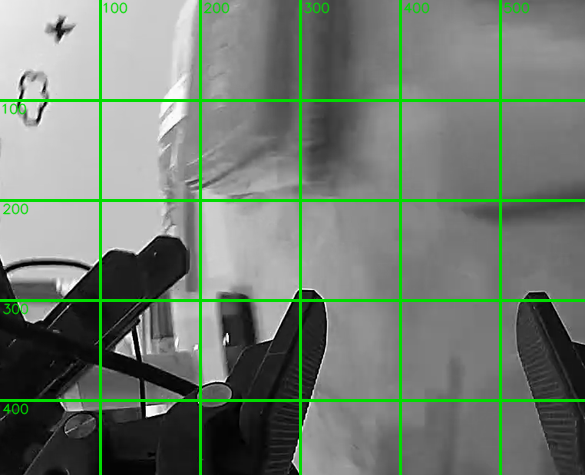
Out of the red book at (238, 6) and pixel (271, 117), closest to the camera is pixel (271, 117).
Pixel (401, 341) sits 211 millimetres from the camera.
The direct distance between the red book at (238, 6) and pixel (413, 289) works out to 202 millimetres.
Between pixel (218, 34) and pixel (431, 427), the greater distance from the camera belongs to pixel (218, 34).
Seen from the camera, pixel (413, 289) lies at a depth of 202 millimetres.
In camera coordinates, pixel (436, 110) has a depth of 183 millimetres.
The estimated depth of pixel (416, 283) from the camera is 200 millimetres.
